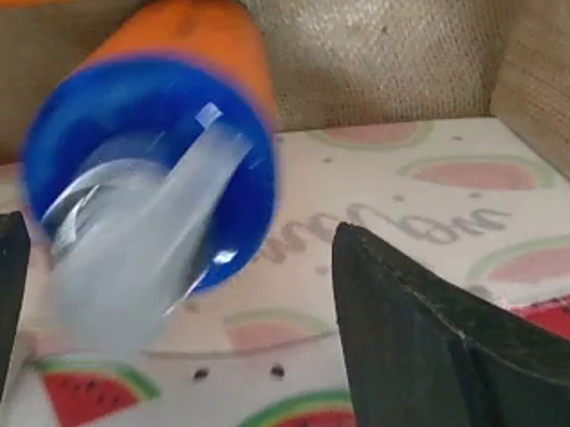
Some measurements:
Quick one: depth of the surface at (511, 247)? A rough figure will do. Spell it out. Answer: twenty centimetres
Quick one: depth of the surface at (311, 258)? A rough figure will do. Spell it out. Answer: twenty centimetres
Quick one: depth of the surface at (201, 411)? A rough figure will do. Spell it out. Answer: sixteen centimetres
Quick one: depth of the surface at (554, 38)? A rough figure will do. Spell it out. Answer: twenty-two centimetres
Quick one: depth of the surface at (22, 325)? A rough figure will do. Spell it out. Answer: eighteen centimetres
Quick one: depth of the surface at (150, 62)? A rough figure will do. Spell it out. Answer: fourteen centimetres
